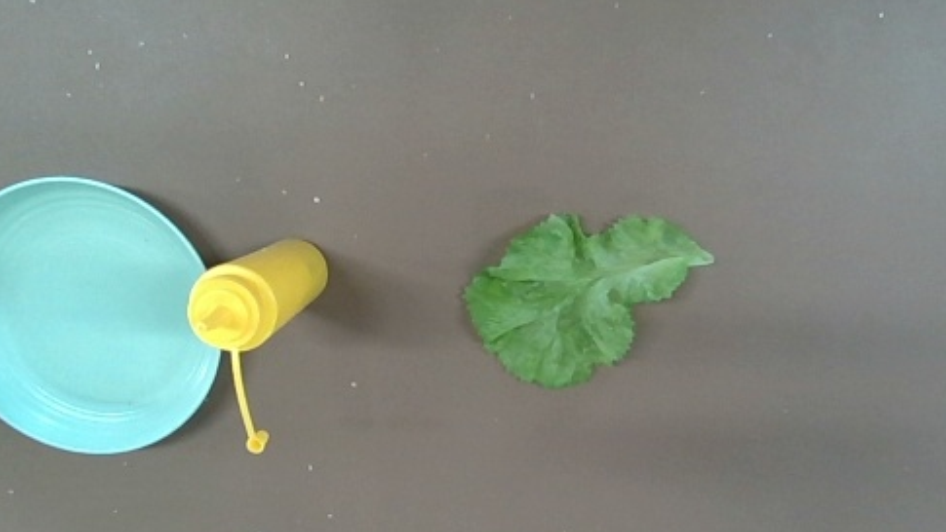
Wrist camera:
From the image, the width of the lettuce leaf is estimated at 5.8 inches.
Between the mustard bottle and the lettuce leaf, the one that comes first in depth is the mustard bottle.
